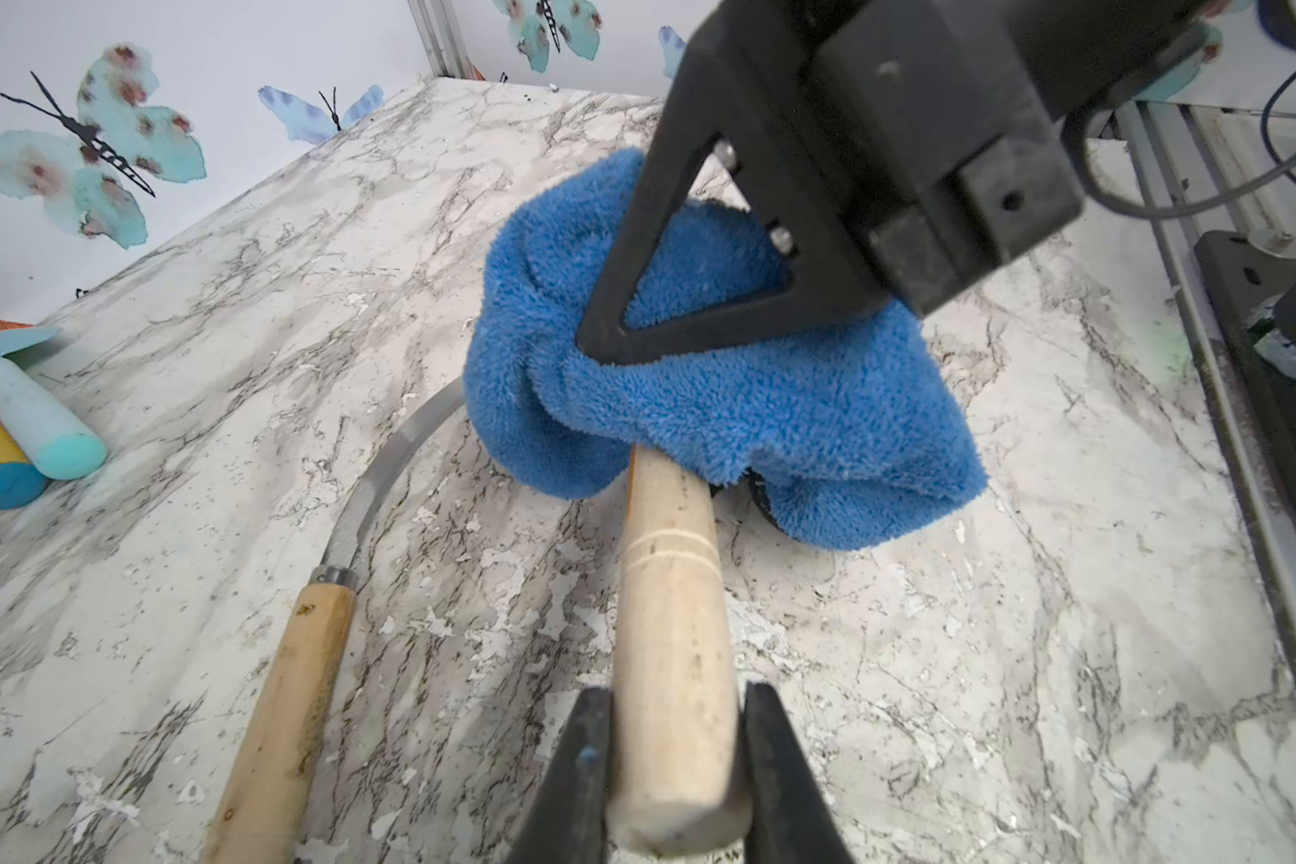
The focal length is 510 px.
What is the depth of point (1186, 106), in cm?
42.6
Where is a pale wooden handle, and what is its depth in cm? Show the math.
Pixel: (265, 793)
Endpoints: (251, 718), (321, 739)
Apparent size = sqrt((321 - 251)**2 + (739 - 718)**2) = 73 px
Physical size ~ 2.4 cm
Depth = focal length * physical size / apparent size = 510 * 2.4 / 73 = 16.8 cm
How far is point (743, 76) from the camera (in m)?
0.089
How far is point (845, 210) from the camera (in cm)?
9.6
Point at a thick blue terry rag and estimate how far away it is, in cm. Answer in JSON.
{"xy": [829, 409], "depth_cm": 12.1}
